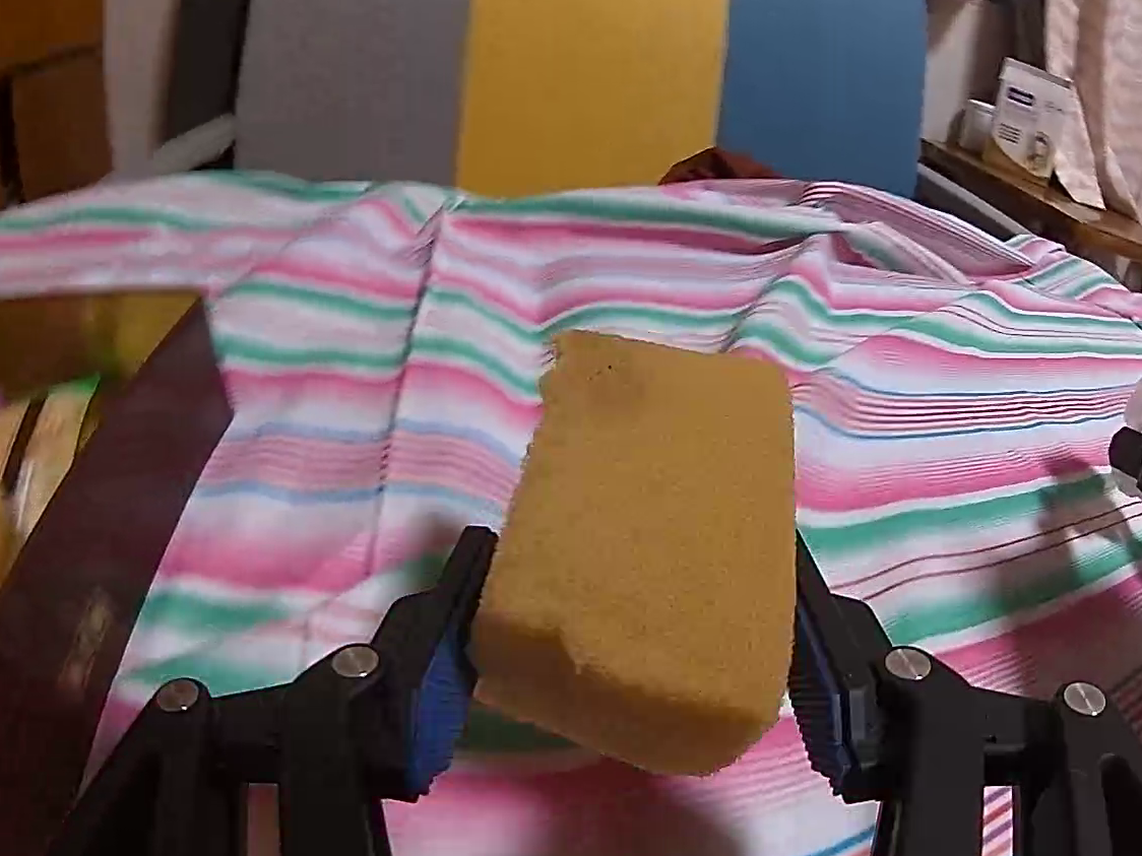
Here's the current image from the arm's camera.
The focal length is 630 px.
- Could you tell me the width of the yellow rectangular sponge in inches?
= 1.8
